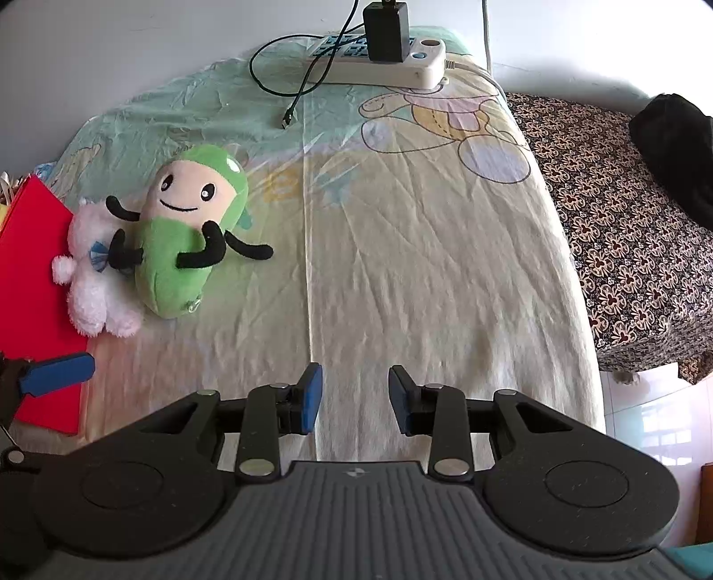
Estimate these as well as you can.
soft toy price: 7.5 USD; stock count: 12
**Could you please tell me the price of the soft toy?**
The price of the soft toy is 7.5 USD.

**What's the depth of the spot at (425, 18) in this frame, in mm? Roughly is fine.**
389

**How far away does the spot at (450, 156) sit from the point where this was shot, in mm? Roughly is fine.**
262

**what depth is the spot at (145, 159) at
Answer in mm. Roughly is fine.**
337

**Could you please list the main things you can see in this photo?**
I can see two soft toys, a power strip with a black plug and cables, a red object, a pale cloth, a patterned cover, a black item lying on it, and black gripper parts.

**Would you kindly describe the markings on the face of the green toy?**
Its face has two dark eyes with light highlights and a thin, curved smile.

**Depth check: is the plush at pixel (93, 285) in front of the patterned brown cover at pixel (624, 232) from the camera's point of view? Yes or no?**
yes

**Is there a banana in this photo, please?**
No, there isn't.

